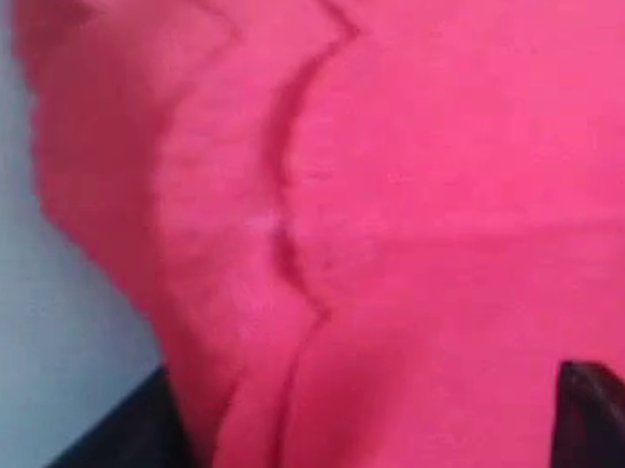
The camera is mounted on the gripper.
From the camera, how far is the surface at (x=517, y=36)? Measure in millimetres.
124
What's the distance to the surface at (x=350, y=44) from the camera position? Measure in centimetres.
11.2
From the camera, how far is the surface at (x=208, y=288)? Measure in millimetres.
112
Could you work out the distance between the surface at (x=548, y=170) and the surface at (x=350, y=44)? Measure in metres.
0.041
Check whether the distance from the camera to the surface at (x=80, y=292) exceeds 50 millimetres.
Yes
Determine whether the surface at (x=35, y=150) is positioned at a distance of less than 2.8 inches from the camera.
No
